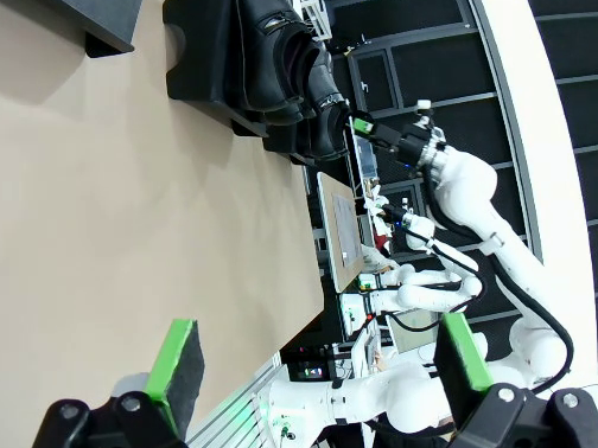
### Depth estimate for point <129, 63>, please.
445 millimetres

### What distance separates point <24, 447> from the camera?
227 millimetres

### Looking at this photo, what's the depth of point <597, 94>?
3734 millimetres

